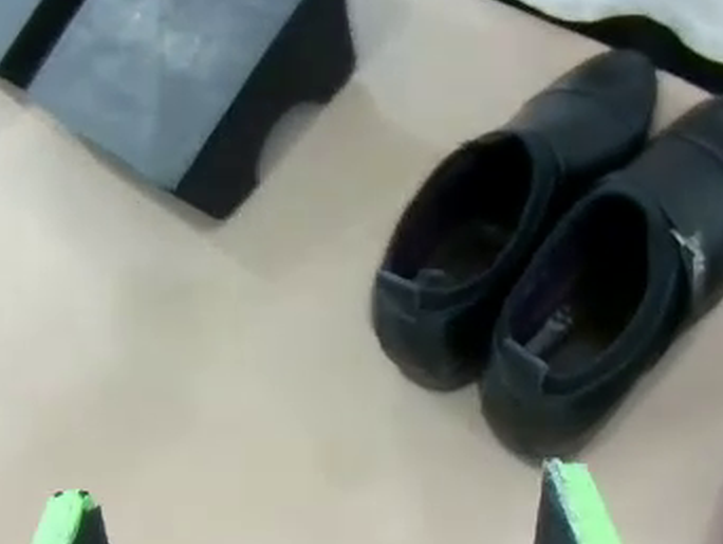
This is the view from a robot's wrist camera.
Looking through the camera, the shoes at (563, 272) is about 388 mm away.
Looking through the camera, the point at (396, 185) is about 521 mm away.
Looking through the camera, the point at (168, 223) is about 554 mm away.
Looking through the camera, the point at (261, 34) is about 500 mm away.
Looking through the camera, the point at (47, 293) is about 550 mm away.
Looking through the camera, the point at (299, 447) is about 442 mm away.
